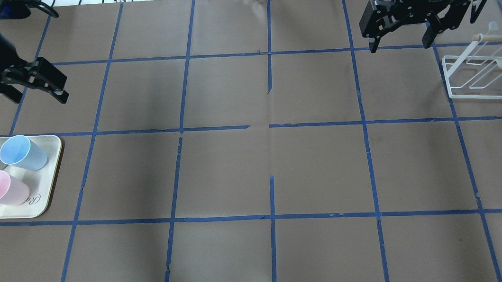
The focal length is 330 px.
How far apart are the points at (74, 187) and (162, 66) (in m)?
0.407
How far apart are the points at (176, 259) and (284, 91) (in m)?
0.510
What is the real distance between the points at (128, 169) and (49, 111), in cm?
31.3
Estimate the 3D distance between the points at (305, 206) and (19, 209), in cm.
71.1
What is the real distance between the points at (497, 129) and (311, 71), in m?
0.499
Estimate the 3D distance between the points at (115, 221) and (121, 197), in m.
0.059
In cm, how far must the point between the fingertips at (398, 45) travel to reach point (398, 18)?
8.5
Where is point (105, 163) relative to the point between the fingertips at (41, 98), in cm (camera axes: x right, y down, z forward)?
-1.2, 14.5, 26.6
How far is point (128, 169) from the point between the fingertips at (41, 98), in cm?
30.8
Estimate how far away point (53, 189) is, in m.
0.839
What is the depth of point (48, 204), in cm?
82.7
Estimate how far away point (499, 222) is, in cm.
75.5
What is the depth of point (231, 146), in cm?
86.6
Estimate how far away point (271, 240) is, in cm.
76.6
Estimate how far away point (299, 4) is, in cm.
105.1
